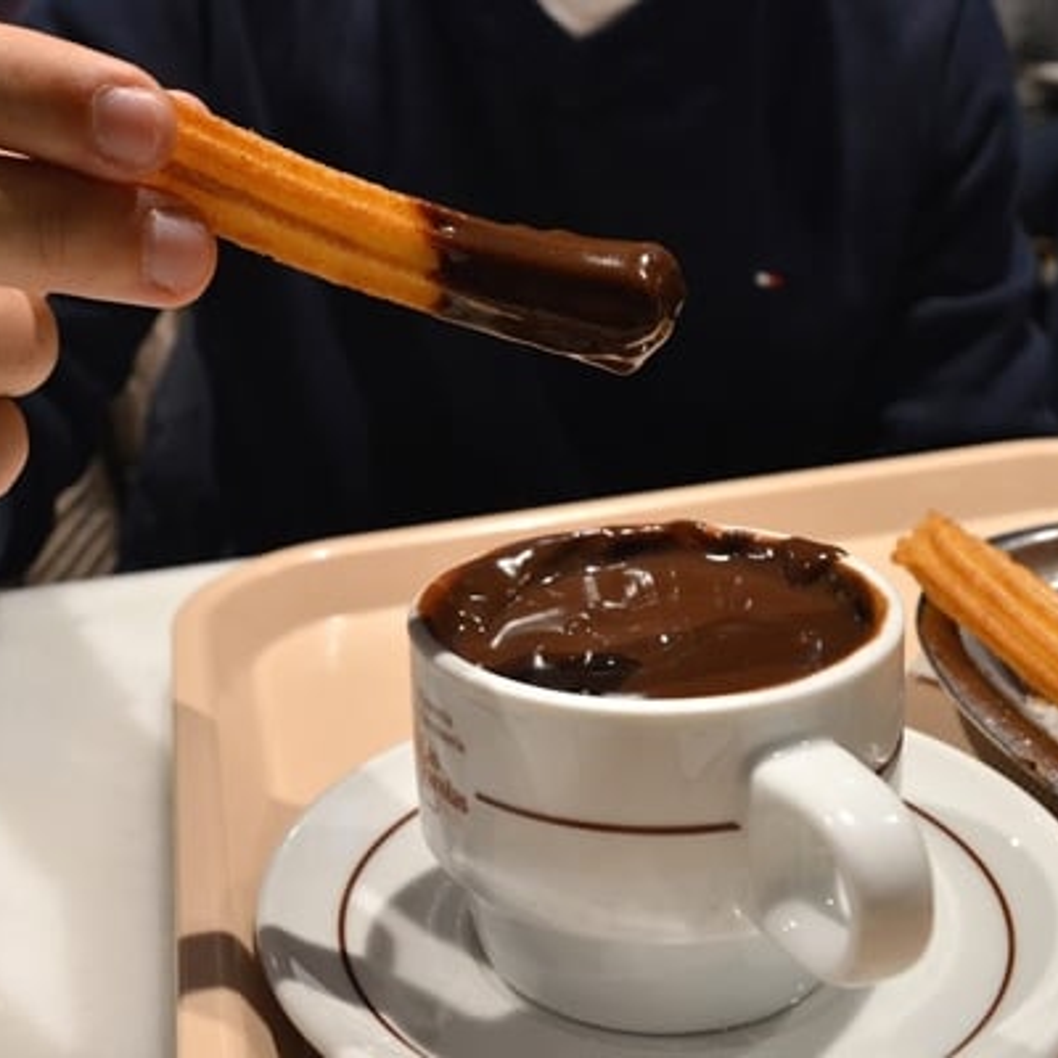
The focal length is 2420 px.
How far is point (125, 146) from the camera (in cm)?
46.1
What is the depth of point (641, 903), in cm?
44.0
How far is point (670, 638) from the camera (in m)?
0.463
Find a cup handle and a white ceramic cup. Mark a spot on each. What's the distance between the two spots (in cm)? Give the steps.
Cup handle: at (837, 866), depth ≈ 40.9 cm
White ceramic cup: at (675, 831), depth ≈ 43.5 cm
Gap in the image plane ≈ 2.4 cm
Depth gap = 43.5 - 40.9 = 2.6 cm
Straight-line distance = √(gap in the image plane² + depth gap²) = √(2.4² + 2.6²) = 3.5 cm
